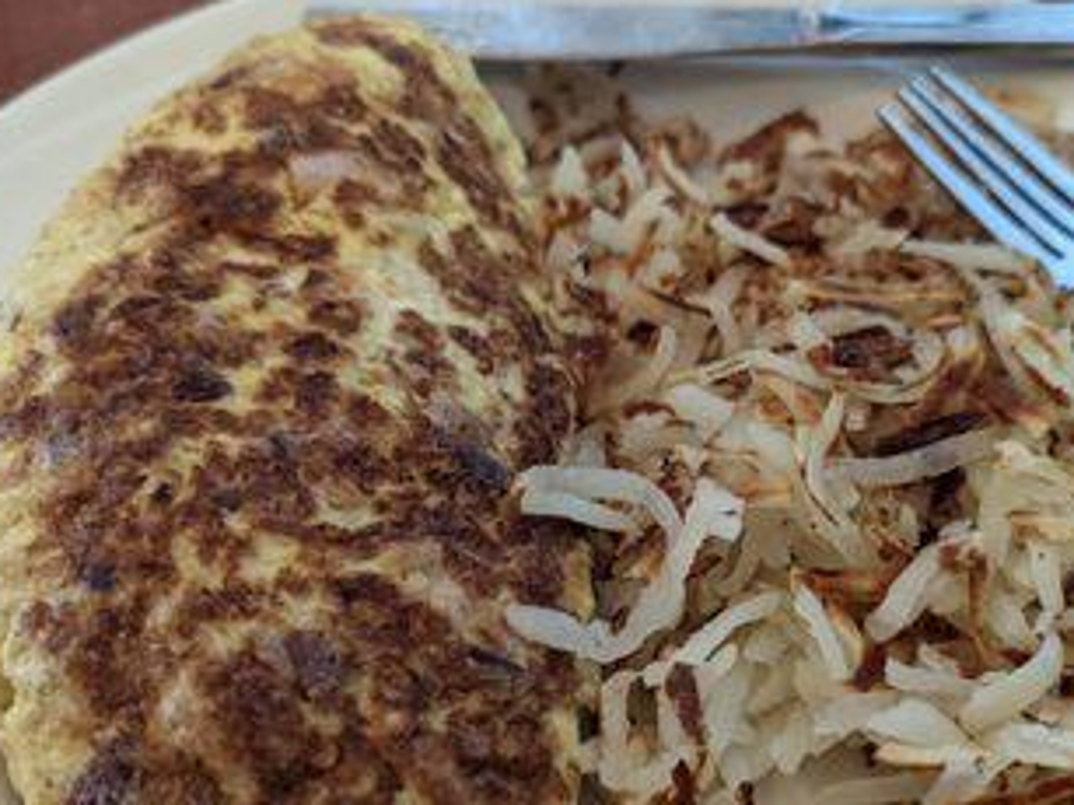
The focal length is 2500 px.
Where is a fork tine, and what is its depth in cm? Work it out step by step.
Pixel: (956, 180)
Edge pixels: (883, 110), (1033, 250)
Apparent span = sqrt((1033 - 883)**2 + (250 - 110)**2) = 205 px
True span ~ 3.8 cm
Depth = focal length * true span / apparent span = 2500 * 3.8 / 205 = 46.3 cm
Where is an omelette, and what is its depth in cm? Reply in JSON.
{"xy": [285, 554], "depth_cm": 37.7}
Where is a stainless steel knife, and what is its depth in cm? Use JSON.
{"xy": [918, 22], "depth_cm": 48.8}
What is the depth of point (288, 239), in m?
0.414
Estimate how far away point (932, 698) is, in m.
0.389
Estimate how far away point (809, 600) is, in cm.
39.6
